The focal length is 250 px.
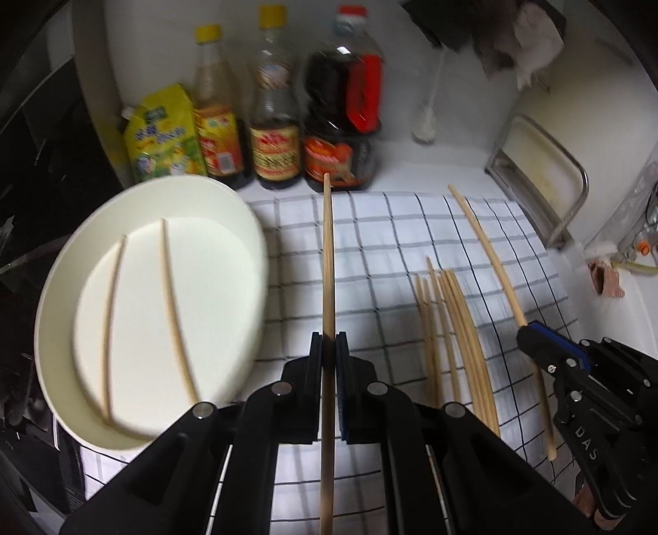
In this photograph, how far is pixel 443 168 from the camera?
1.338 ft

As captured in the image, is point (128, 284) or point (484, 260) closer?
point (128, 284)

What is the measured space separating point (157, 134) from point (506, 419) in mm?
580

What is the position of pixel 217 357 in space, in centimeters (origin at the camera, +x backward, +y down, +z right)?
(-19.4, 6.9, -9.5)

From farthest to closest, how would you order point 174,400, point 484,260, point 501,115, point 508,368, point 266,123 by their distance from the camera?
point 501,115 > point 484,260 > point 266,123 > point 508,368 > point 174,400

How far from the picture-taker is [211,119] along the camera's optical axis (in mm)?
233

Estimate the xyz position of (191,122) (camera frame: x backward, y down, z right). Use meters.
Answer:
(-0.273, -0.220, -0.195)

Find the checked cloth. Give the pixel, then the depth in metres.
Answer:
(411,247), 0.294 metres

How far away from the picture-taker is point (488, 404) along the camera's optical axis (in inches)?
7.67

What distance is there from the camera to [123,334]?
192 millimetres

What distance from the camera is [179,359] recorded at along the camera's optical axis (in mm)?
188

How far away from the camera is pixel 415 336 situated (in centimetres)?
23.7

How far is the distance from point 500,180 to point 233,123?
1.566 feet

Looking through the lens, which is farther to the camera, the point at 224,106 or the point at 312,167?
the point at 312,167

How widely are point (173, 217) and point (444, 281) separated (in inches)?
13.45

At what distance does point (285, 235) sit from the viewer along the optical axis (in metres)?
0.293

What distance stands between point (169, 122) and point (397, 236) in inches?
14.34

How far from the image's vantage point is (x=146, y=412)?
0.157 metres
